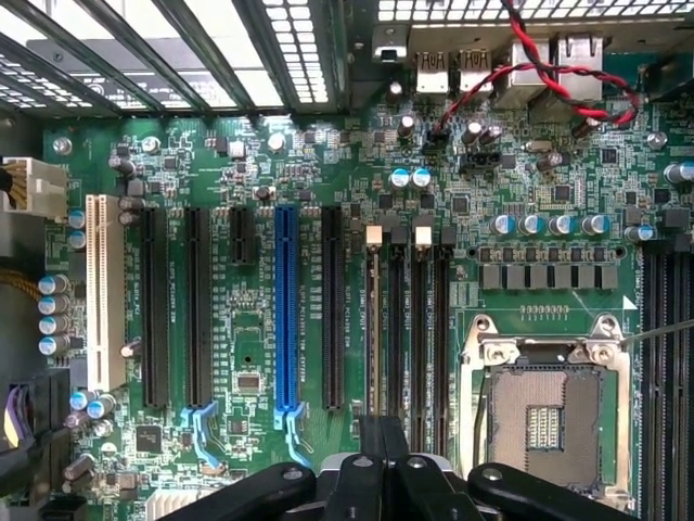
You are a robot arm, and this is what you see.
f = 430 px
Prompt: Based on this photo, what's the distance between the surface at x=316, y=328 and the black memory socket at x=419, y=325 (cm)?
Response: Best guess: 5 cm.

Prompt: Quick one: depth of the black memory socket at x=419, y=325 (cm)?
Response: Roughly 19 cm.

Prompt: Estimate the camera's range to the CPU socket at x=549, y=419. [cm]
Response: The depth is 19 cm.

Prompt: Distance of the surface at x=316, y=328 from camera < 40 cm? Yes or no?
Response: yes

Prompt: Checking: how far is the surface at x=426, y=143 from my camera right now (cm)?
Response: 18 cm.

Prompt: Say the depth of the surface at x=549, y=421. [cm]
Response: I'd say 19 cm.

